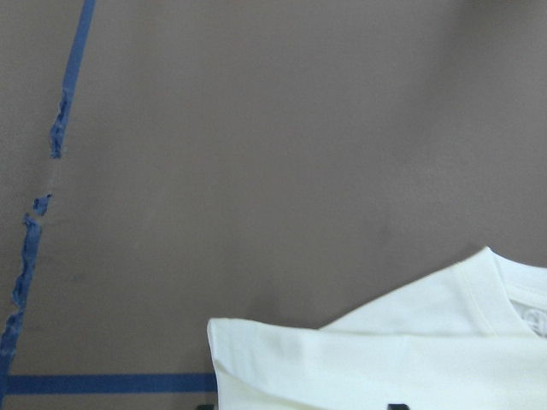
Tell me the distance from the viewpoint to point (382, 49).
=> I'd say 0.319 m.
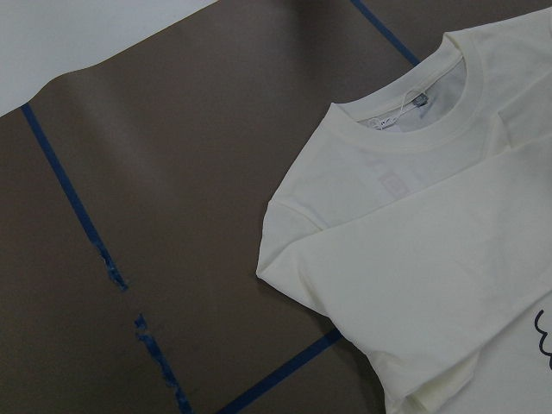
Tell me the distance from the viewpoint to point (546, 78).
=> I'd say 0.440 m.
